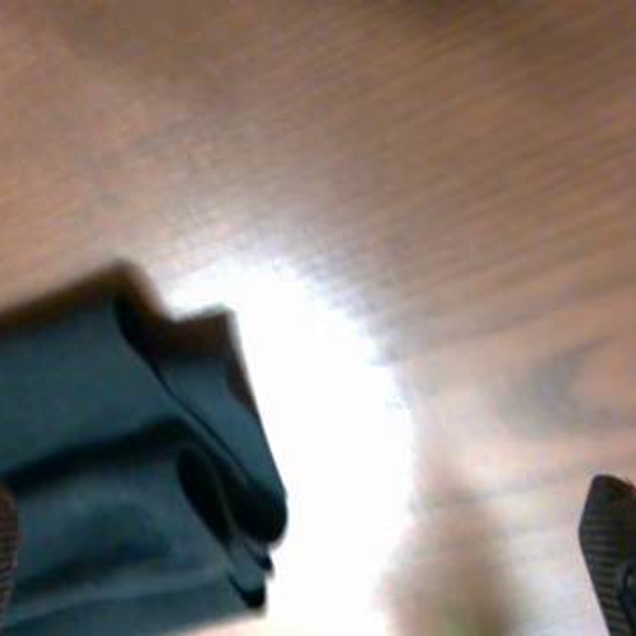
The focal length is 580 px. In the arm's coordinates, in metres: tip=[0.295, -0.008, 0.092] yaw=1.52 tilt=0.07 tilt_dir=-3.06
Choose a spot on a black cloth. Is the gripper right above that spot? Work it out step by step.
Black cloth: at (66, 408)
Spot straight below the gripper: (299, 307)
Offset right in the picture ≈ -0.086 m
Offset up in the picture ≈ -0.040 m
Picture right, in the arm's axes = (cos(yaw), sin(yaw)) = (cos(1.52), sin(1.52)) = (0.051, 0.999)
Picture up, in the arm's axes = (-sin(yaw), cos(yaw)) = (-0.999, 0.051)
Move = offset right × picture right + offset up × picture up = -0.086 × (0.051, 0.999) + (-0.040) × (-0.999, 0.051) = (0.036, -0.088) m
Target = tip + move = (0.295, -0.008) + (0.036, -0.088) = (0.331, -0.096) m
Length of the move = √(0.036² + (-0.088)²) = 0.095 m
Lined up (within 0.02 m)? 0.095 ≥ 0.02, so no
